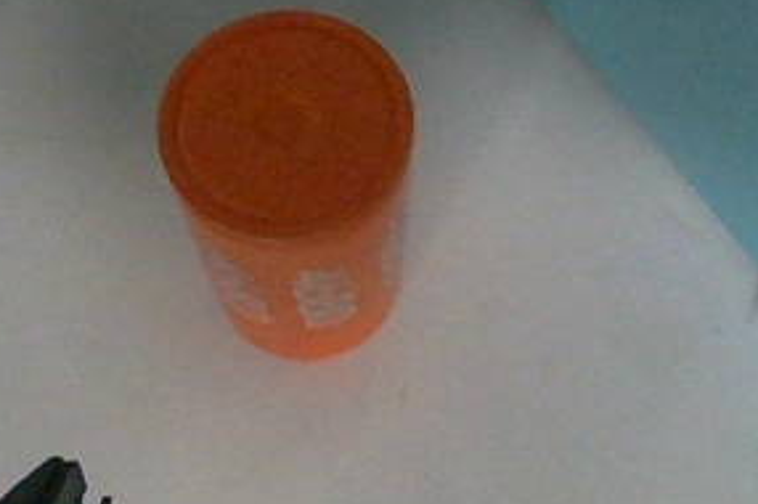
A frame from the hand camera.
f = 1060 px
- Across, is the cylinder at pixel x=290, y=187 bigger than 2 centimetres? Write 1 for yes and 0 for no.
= 1
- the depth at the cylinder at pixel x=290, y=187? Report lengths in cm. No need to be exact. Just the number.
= 18
